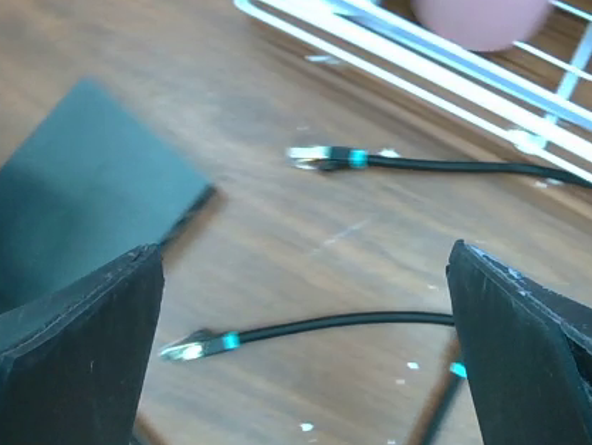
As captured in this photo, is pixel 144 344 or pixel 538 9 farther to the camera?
pixel 538 9

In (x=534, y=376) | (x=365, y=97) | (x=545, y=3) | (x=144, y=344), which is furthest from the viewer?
(x=365, y=97)

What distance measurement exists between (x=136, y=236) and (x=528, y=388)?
24.6cm

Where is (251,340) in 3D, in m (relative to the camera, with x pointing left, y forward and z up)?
(0.025, 0.318, -0.066)

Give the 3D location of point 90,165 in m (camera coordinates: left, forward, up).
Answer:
(0.115, 0.312, 0.032)

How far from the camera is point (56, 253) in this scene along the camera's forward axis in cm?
30.7

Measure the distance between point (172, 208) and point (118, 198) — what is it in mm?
31

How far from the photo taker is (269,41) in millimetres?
339

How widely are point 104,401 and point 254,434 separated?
0.22 m

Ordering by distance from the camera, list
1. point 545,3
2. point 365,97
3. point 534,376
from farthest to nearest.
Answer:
1. point 365,97
2. point 545,3
3. point 534,376

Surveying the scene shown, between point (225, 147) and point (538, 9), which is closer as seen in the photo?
point (538, 9)

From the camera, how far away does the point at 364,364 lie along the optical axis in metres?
0.31

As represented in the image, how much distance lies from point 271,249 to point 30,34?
0.21m

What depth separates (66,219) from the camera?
30.9 cm

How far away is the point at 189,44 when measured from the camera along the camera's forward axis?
34.2 cm

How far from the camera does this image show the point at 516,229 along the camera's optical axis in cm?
31.7

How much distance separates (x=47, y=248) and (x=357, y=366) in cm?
18.2

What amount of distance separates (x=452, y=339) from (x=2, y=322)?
261 millimetres

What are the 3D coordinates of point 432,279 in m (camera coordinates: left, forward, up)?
(-0.077, 0.317, -0.032)

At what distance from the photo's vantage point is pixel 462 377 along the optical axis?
30.9 centimetres

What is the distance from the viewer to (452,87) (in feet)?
1.04

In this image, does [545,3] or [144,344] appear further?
[545,3]

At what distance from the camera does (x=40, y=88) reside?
346 millimetres
